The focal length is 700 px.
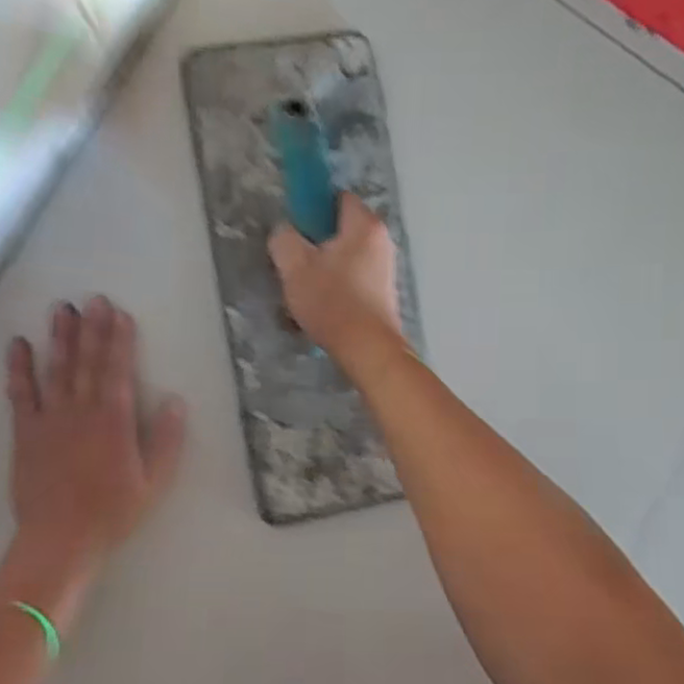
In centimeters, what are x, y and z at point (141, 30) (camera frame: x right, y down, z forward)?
(-14.2, -22.0, 49.4)

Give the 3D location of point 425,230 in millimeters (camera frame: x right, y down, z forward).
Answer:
(70, -93, 585)

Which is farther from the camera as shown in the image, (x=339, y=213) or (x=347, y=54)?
(x=347, y=54)

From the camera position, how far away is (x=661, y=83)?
56.4cm

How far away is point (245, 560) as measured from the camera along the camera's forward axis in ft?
1.772

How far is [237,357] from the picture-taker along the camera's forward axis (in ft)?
1.668

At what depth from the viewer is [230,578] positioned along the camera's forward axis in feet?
1.760

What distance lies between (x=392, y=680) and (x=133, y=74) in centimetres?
48.9

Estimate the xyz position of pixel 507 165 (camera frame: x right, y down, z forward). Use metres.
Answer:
(0.134, -0.143, 0.566)

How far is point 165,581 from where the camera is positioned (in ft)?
1.713

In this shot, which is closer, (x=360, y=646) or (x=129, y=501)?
(x=129, y=501)

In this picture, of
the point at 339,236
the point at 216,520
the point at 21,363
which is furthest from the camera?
the point at 216,520

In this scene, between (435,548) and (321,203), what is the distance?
0.734 feet

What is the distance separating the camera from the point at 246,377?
50.7 centimetres

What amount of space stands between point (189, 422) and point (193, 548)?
0.314 feet

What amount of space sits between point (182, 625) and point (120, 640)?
0.045 meters

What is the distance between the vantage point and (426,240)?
0.585 metres

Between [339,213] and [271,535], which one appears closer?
[339,213]

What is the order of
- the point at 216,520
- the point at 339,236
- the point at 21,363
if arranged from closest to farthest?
1. the point at 339,236
2. the point at 21,363
3. the point at 216,520

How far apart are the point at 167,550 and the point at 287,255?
0.247 m

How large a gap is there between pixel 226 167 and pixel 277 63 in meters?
0.086

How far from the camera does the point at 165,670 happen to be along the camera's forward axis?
0.507 meters

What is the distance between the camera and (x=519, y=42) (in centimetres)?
55.2
